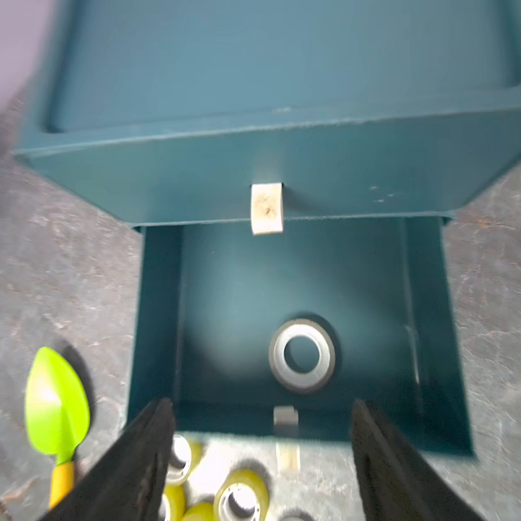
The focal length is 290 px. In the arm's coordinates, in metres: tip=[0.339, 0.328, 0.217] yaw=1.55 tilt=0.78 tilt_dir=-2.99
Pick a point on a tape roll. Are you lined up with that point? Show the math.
Tape roll: at (240, 502)
Going straight down, the gripper lands at: (288, 382)
Offset right in the picture ≈ -0.052 m
Offset up in the picture ≈ -0.102 m
Picture right, in the arm's axes = (cos(yaw), sin(yaw)) = (cos(1.55), sin(1.55)) = (0.021, 1.000)
Picture up, in the arm's axes = (-sin(yaw), cos(yaw)) = (-1.000, 0.021)
Move = offset right × picture right + offset up × picture up = -0.052 × (0.021, 1.000) + (-0.102) × (-1.000, 0.021) = (0.101, -0.054) m
Target = tip + move = (0.339, 0.328) + (0.101, -0.054) = (0.440, 0.274) m
Distance to move = √(0.101² + (-0.054)²) = 0.115 m
Lined up (within 0.02 m)? 0.115 ≥ 0.02, so no
